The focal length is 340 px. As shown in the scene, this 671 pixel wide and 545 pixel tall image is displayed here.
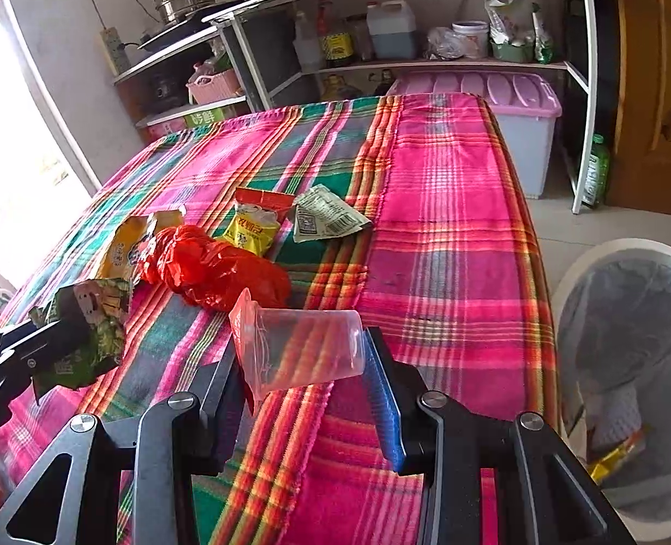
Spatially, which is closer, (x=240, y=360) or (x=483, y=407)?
(x=240, y=360)

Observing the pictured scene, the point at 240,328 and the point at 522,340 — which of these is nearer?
the point at 240,328

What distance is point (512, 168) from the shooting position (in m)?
0.256

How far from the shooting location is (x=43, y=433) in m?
0.161

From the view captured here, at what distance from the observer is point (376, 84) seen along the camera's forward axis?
1.137 m

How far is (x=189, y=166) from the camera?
416 mm

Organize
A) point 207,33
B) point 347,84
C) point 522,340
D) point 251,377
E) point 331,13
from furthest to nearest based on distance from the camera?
point 347,84
point 331,13
point 207,33
point 522,340
point 251,377

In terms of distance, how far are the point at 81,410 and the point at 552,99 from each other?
1.148 meters

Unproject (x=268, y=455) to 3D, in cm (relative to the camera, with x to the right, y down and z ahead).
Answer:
(-3.0, 8.9, 14.2)

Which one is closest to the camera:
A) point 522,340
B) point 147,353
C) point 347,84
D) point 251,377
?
point 251,377

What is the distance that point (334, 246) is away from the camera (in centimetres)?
23.4

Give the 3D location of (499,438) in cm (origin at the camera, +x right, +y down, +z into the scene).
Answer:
(4.2, 4.1, 6.9)

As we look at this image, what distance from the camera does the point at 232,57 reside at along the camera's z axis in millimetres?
861

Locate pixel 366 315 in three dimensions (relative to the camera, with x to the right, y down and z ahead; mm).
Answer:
(18, 24, 187)

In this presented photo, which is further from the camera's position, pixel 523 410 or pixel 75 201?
pixel 75 201

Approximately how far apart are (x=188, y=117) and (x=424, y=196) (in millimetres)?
1282

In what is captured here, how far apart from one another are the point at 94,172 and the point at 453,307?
1533 millimetres

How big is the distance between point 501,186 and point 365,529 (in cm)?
24.3

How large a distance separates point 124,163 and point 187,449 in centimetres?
159.4

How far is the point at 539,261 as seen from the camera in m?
0.187

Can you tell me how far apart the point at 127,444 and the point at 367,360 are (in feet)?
0.249

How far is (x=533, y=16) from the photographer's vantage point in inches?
26.21

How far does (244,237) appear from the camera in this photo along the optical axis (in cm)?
23.5
